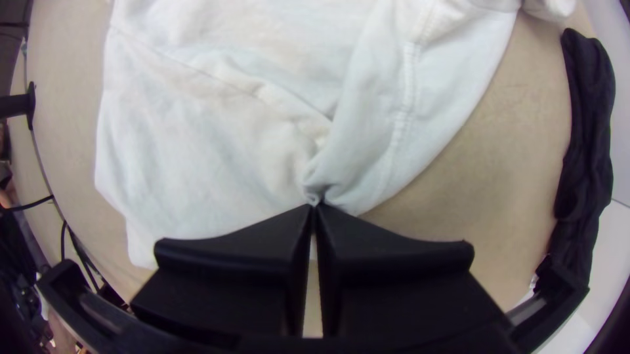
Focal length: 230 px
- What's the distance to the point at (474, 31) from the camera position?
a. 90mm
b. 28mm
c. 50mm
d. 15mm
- a.
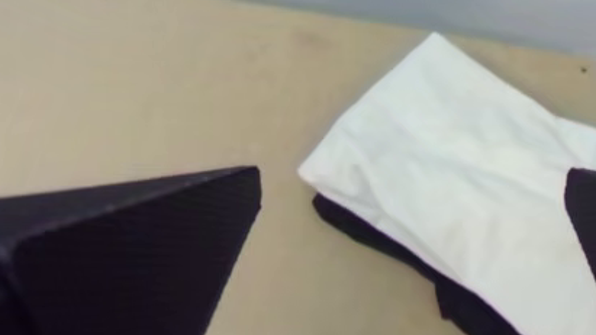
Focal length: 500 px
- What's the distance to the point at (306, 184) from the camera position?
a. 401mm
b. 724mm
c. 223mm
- a.
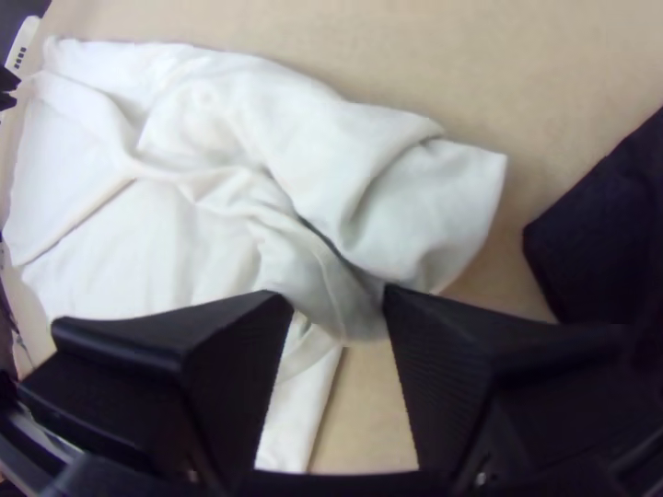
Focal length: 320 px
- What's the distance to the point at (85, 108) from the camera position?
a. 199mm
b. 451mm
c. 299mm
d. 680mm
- a.
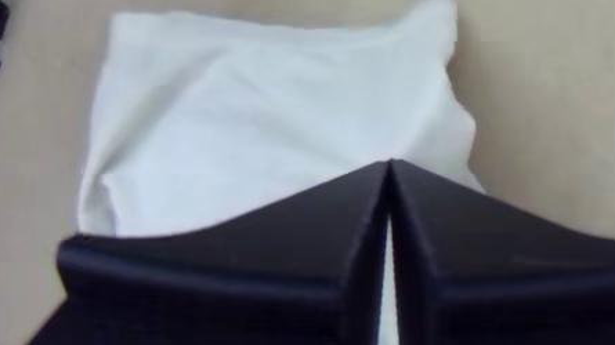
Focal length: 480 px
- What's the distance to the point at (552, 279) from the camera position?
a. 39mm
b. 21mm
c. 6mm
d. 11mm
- a.
